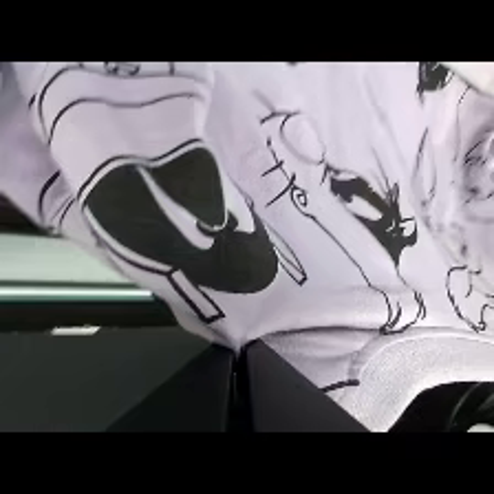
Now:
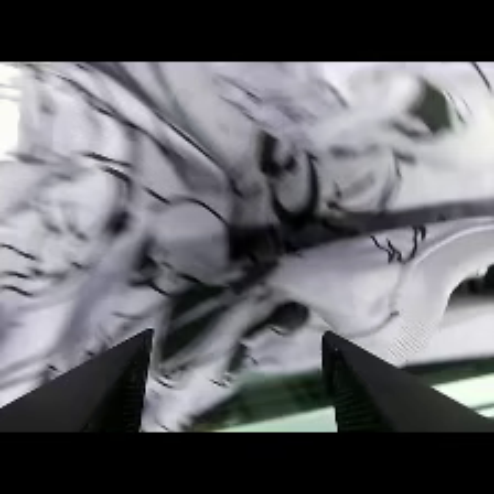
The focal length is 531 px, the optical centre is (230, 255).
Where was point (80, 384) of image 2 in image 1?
on the gripper
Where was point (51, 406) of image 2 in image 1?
on the gripper
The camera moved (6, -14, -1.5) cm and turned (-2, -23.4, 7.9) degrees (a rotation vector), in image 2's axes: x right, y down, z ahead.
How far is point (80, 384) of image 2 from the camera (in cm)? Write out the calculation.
Same point in image 1: it moves with the camera, so can't triangulate
Estimated depth ≈ 12.0 cm
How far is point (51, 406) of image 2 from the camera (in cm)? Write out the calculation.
Same point in image 1: it moves with the camera, so can't triangulate
Estimated depth ≈ 10.9 cm
